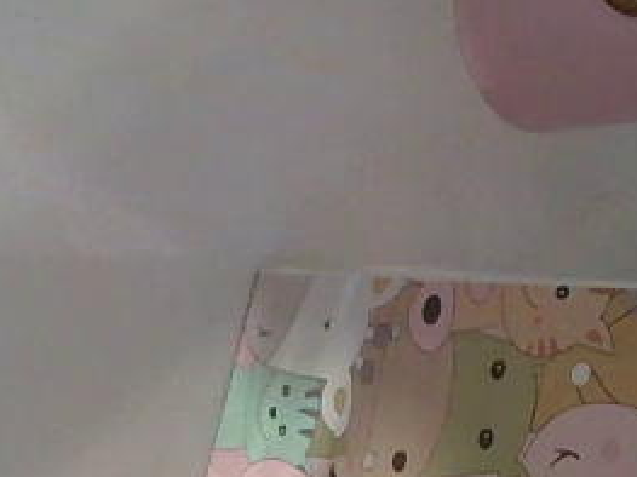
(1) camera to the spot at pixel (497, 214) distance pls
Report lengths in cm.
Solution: About 42.6 cm.
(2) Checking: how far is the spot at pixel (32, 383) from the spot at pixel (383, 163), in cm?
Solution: About 16.6 cm.
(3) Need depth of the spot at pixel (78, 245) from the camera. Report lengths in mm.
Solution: About 302 mm.
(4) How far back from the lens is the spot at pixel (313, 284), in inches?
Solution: About 12.5 in.
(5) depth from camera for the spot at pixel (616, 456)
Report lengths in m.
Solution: About 0.213 m.
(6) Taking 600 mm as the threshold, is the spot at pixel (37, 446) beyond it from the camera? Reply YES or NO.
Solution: NO.
